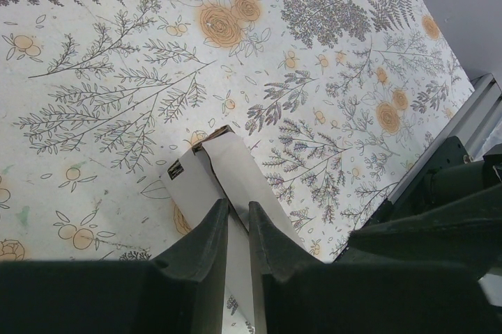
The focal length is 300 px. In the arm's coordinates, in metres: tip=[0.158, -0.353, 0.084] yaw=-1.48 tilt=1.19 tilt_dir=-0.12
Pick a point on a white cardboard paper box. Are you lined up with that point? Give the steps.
White cardboard paper box: pixel (215, 173)
Spot straight below the gripper: (239, 207)
Error right in the picture: about -0.014 m
Error up in the picture: about 0.016 m
Picture right, in the arm's axes = (cos(yaw), sin(yaw)) = (cos(-1.48), sin(-1.48)) = (0.091, -0.996)
Picture up, in the arm's axes = (-sin(yaw), cos(yaw)) = (0.996, 0.091)
Move = error right * picture right + error up * picture up = -0.014 * (0.091, -0.996) + 0.016 * (0.996, 0.091) = (0.015, 0.015) m
Target = tip + move = (0.158, -0.353) + (0.015, 0.015) = (0.173, -0.338) m
Length of the move = sqrt(0.015^2 + 0.015^2) = 0.021 m
Lined up (within 0.02 m)? 0.021 >= 0.02, so no
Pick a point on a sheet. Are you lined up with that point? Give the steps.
Sheet: pixel (95, 83)
Spot straight below the gripper: (239, 207)
Error right in the picture: about -0.074 m
Error up in the picture: about 0.094 m
Picture right, in the arm's axes = (cos(yaw), sin(yaw)) = (cos(-1.48), sin(-1.48)) = (0.091, -0.996)
Picture up, in the arm's axes = (-sin(yaw), cos(yaw)) = (0.996, 0.091)
Move = error right * picture right + error up * picture up = -0.074 * (0.091, -0.996) + 0.094 * (0.996, 0.091) = (0.087, 0.082) m
Target = tip + move = (0.158, -0.353) + (0.087, 0.082) = (0.245, -0.271) m
Length of the move = sqrt(0.087^2 + 0.082^2) = 0.120 m
Lined up (within 0.02 m)? 0.120 >= 0.02, so no
